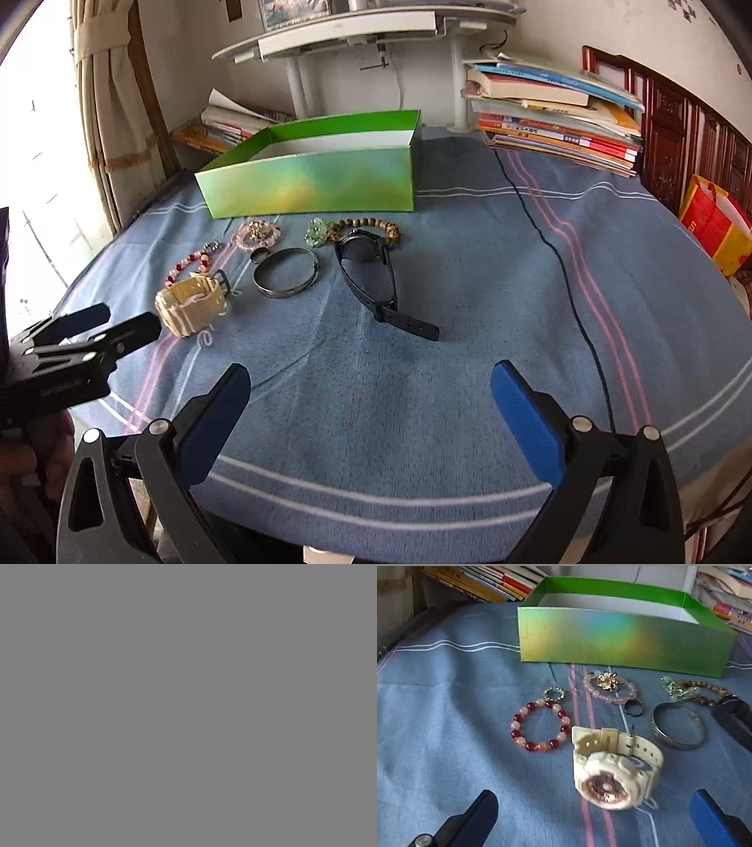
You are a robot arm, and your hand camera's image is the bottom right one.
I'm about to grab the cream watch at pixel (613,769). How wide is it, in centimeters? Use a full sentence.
Measured across, the cream watch at pixel (613,769) comes to 5.6 cm.
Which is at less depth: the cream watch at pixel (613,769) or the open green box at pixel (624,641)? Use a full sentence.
Between the cream watch at pixel (613,769) and the open green box at pixel (624,641), the one that comes first in depth is the cream watch.
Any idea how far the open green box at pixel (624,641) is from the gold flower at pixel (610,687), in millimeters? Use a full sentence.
The vector from the open green box at pixel (624,641) to the gold flower at pixel (610,687) has a length of 60 mm.
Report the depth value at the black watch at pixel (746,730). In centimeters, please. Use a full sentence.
The camera is separated from the black watch at pixel (746,730) by 23.2 cm.
